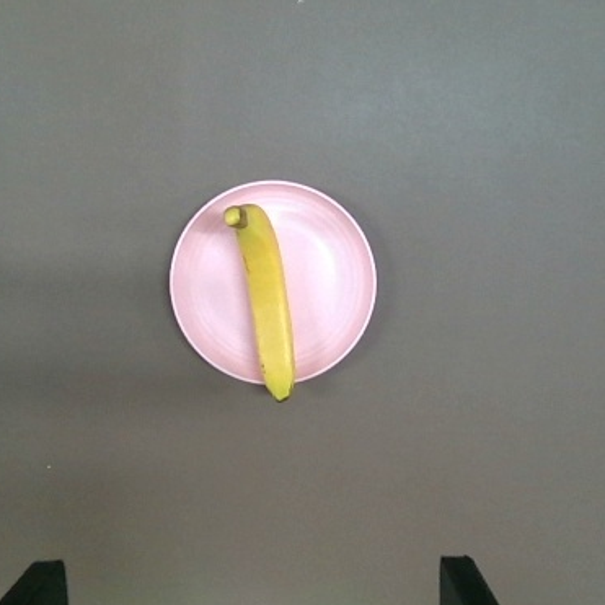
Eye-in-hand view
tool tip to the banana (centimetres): 42.9
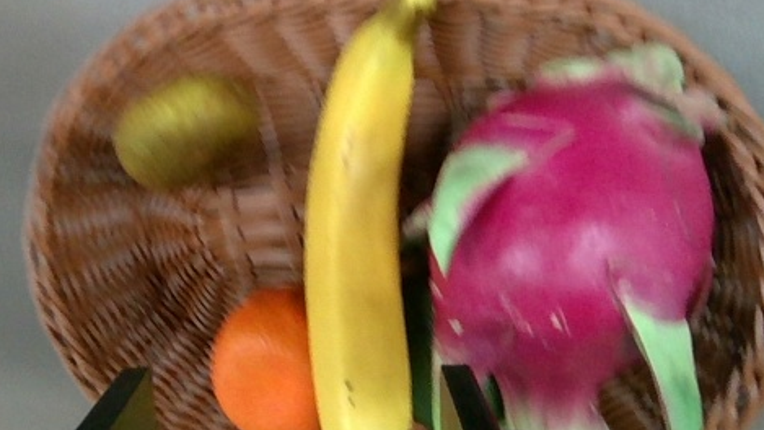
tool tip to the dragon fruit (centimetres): 10.2
